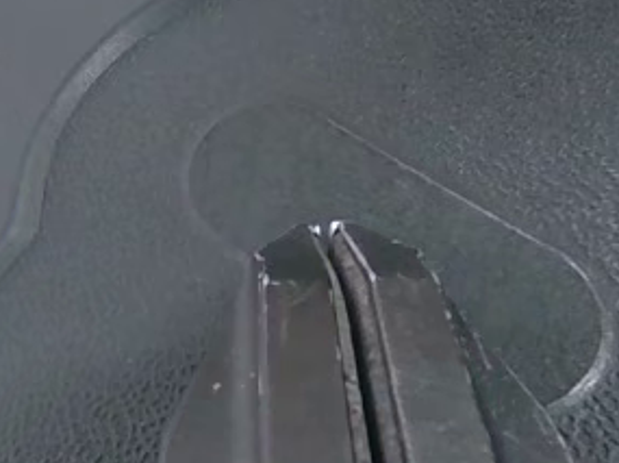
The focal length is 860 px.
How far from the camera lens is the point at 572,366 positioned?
103 millimetres

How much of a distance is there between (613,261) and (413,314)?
0.045 metres

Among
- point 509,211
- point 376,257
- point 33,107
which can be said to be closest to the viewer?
point 376,257

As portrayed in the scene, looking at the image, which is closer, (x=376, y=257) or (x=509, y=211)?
(x=376, y=257)

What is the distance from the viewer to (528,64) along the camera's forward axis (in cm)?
12.8

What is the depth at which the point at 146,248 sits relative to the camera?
0.417 feet

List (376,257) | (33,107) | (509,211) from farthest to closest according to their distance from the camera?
(33,107) > (509,211) > (376,257)

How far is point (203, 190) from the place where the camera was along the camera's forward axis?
0.426 ft

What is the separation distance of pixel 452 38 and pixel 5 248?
0.255ft

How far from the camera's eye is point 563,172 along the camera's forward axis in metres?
0.117

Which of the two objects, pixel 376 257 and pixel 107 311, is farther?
pixel 107 311

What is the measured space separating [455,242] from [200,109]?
50 mm

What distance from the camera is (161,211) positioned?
130 mm

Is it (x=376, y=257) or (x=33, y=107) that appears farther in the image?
(x=33, y=107)

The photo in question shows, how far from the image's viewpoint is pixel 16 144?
145 mm

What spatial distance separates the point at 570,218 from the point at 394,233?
2.3 cm

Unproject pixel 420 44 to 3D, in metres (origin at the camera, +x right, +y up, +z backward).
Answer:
(0.017, 0.029, -0.135)

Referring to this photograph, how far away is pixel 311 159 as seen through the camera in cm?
12.8

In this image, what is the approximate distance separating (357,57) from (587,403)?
0.065m

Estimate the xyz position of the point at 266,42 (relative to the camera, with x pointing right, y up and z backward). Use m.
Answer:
(-0.007, 0.032, -0.144)

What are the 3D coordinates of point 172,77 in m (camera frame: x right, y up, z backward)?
(-0.024, 0.027, -0.145)

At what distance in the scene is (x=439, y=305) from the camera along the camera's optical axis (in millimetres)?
77

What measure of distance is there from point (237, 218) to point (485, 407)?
0.064m
